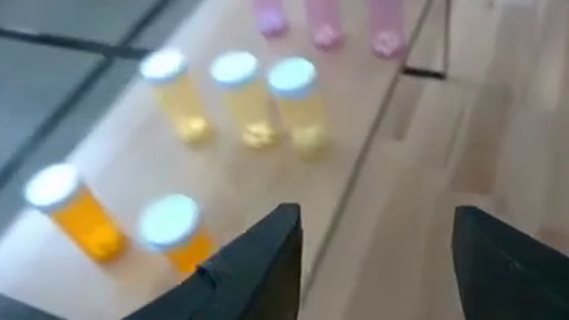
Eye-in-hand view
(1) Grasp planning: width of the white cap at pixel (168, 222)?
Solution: 2.8 centimetres.
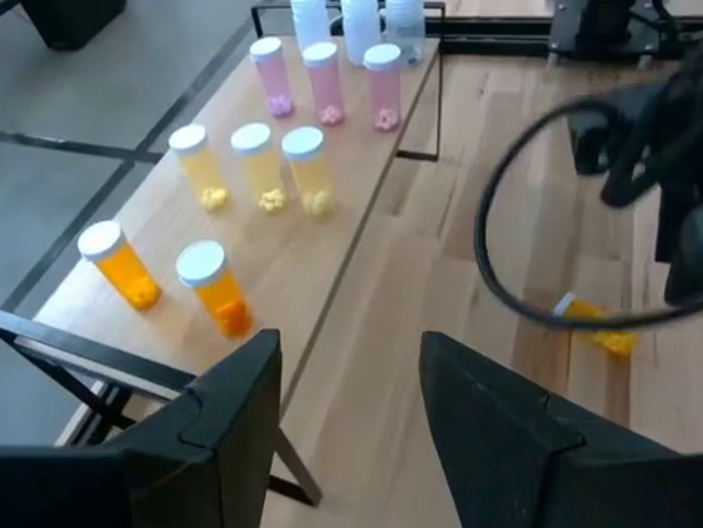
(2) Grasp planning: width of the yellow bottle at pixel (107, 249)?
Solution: 2.1 centimetres.
